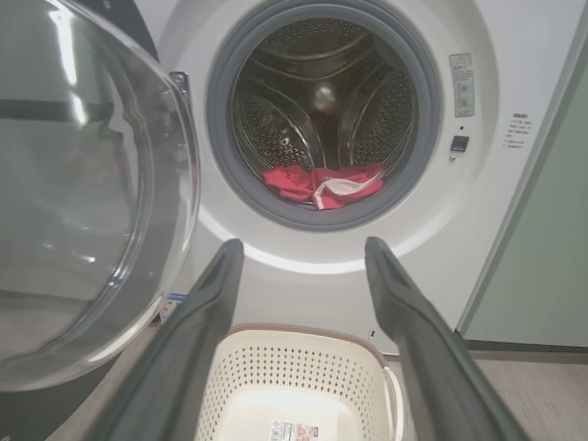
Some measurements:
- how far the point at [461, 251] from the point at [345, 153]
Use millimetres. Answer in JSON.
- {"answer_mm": 272}
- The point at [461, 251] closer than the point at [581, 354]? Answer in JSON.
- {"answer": true}
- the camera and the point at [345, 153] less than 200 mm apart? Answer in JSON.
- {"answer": false}
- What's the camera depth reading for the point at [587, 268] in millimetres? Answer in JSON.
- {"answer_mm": 526}
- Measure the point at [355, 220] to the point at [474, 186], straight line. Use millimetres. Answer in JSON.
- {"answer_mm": 194}
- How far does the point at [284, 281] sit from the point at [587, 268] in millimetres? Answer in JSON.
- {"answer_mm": 574}
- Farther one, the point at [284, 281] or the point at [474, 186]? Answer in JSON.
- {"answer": "point at [284, 281]"}
